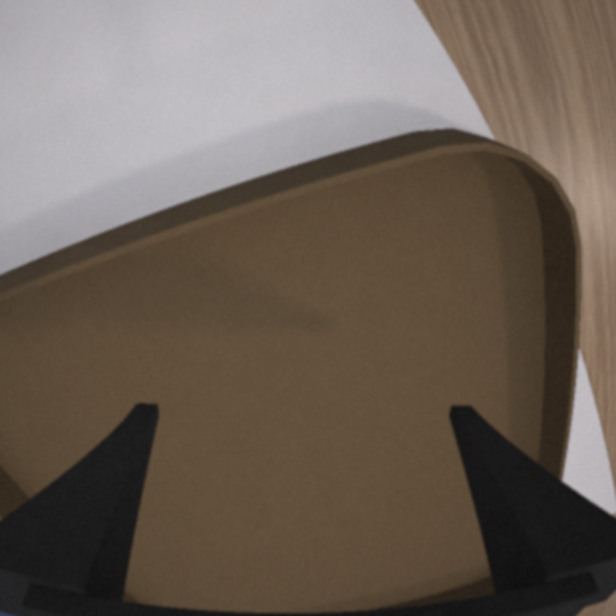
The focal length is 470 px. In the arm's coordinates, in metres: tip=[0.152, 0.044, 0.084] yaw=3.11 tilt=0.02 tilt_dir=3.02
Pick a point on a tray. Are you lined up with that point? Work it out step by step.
Tray: at (280, 371)
Where the gripper would land: (299, 340)
Error right in the picture ≈ -0.007 m
Error up in the picture ≈ -0.014 m
Picture right, in the arm's axes = (cos(yaw), sin(yaw)) = (cos(3.11), sin(3.11)) = (-1.000, 0.032)
Picture up, in the arm's axes = (-sin(yaw), cos(yaw)) = (-0.032, -1.000)
Move = error right * picture right + error up * picture up = -0.007 * (-1.000, 0.032) + (-0.014) * (-0.032, -1.000) = (0.007, 0.014) m
Goal = tip + move = (0.152, 0.044) + (0.007, 0.014) = (0.159, 0.058) m
Distance to move = sqrt(0.007^2 + 0.014^2) = 0.016 m
Lined up (within 0.02 m)? 0.016 < 0.02, so yes
